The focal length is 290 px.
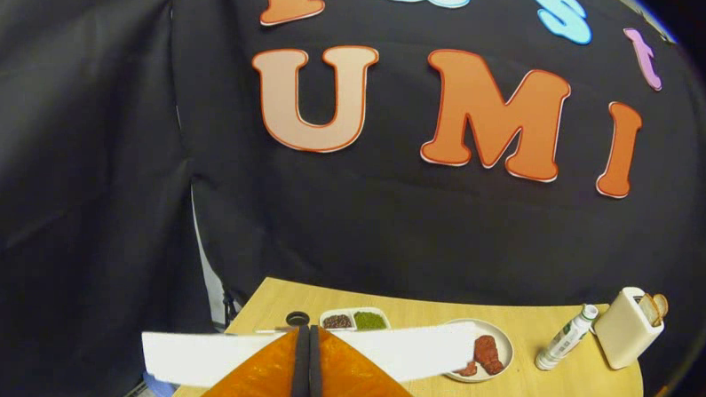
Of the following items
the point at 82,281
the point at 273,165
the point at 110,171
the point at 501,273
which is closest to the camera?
the point at 82,281

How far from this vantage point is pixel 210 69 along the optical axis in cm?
72.3

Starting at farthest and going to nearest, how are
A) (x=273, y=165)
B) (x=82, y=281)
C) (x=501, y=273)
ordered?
(x=273, y=165) > (x=501, y=273) > (x=82, y=281)

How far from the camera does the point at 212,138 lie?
0.821 meters

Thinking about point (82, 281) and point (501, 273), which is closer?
point (82, 281)

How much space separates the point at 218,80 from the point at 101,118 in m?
0.387

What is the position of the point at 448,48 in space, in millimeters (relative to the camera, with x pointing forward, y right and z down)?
(548, 236, -392)

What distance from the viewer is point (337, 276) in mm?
870

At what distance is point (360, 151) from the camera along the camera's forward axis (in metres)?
0.708

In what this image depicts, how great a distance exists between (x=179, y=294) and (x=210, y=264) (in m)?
0.192

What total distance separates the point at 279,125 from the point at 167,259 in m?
0.617

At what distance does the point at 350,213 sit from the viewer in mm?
776

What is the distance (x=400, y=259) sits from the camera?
0.777 metres

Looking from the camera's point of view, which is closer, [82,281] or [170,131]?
[82,281]

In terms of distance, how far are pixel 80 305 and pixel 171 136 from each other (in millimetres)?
646

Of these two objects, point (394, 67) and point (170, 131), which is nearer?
point (394, 67)

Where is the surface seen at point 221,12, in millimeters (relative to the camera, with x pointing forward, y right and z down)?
(649, -380, -688)

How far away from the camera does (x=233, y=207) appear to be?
0.940 meters

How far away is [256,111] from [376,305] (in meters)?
0.699

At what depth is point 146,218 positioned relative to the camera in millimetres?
671

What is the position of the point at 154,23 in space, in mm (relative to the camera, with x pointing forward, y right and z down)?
(559, -576, -646)

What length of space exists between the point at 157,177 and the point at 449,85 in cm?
85.2

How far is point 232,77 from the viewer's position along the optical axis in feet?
2.437
